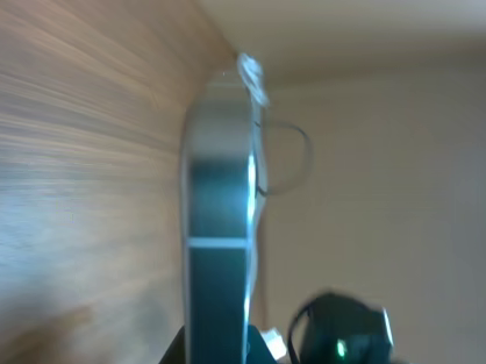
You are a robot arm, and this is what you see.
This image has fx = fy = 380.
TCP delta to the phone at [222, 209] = Right: 0.1 cm, up: 4.9 cm, back: 2.3 cm.
